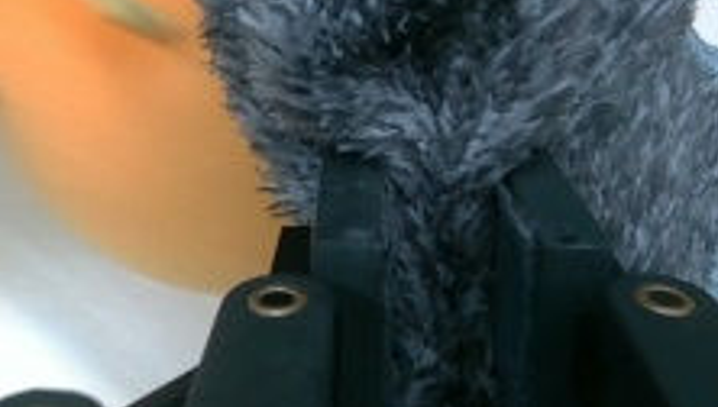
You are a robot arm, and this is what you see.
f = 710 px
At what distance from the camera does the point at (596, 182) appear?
It's 0.105 m away.

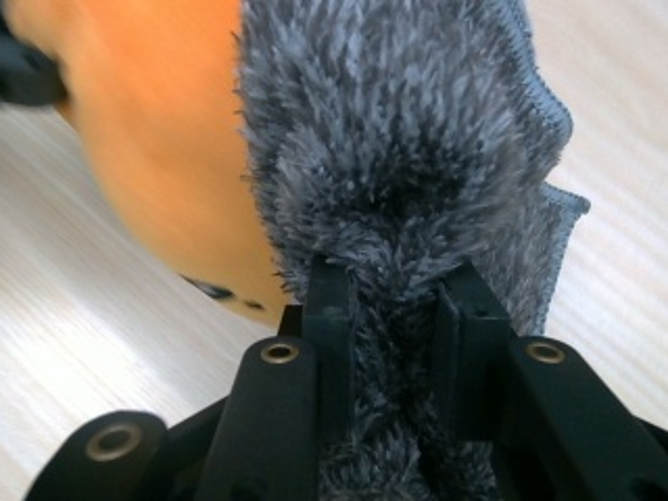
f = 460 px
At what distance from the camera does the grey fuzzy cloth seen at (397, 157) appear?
It's 0.083 m away.

